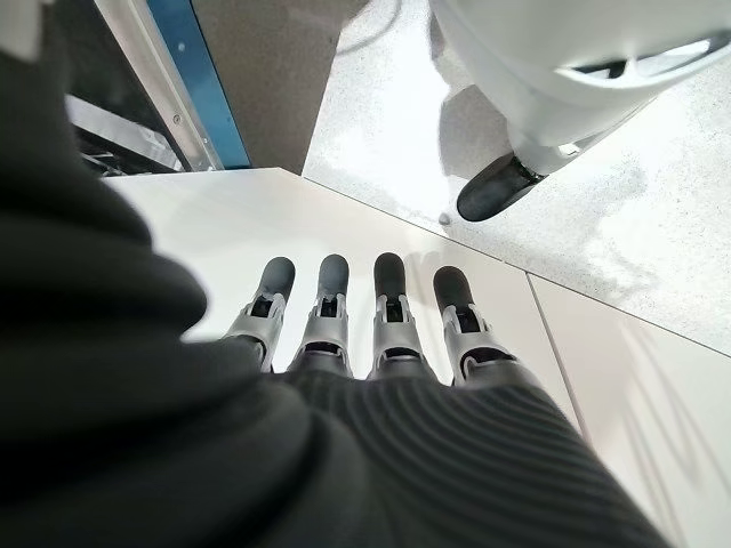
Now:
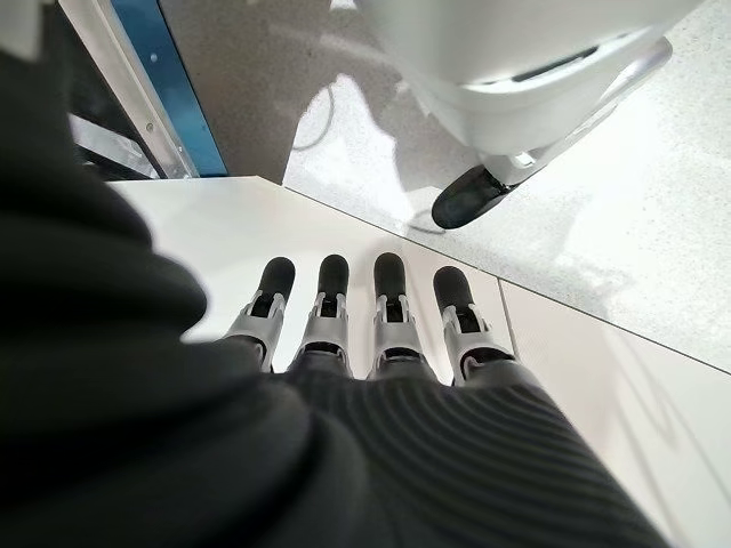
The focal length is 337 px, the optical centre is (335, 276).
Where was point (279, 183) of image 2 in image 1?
[299, 174]
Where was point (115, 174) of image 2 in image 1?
[137, 166]
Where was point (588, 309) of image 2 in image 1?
[616, 304]
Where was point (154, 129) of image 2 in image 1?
[181, 121]
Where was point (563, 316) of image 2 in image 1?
[595, 311]
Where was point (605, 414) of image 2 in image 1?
[648, 414]
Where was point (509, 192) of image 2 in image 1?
[538, 182]
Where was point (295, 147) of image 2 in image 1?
[315, 137]
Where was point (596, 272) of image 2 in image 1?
[626, 265]
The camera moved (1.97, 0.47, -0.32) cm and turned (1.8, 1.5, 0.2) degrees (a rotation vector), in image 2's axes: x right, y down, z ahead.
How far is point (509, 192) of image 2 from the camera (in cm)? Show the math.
Same point in image 1: (538, 182)
Lens distortion: small
Without the rotation = (538, 182) rotated by (-1.8, -1.5, -0.2) degrees = (524, 194)
Parallax in x = 524 - 509 = 15 px
Pixels from centre = 524 - 335 = 189 px
Depth = (focal length × move right - pixels from centre × move ahead) / parallax = (337 × 1.97 - 189 × (-0.32)) / 15 = (663.89 - (-60.48)) / 15 = 724.37 / 15 = 48.3 cm
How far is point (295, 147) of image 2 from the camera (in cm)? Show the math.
Same point in image 1: (315, 137)
Lens distortion: small
Without the rotation = (315, 137) rotated by (-1.8, -1.5, -0.2) degrees = (306, 149)
Parallax in x = 306 - 295 = 11 px
Pixels from centre = 306 - 335 = -29 px
Depth = (focal length × move right - pixels from centre × move ahead) / parallax = (337 × 1.97 - (-29) × (-0.32)) / 11 = (663.89 - 9.28) / 11 = 654.61 / 11 = 59.5 cm
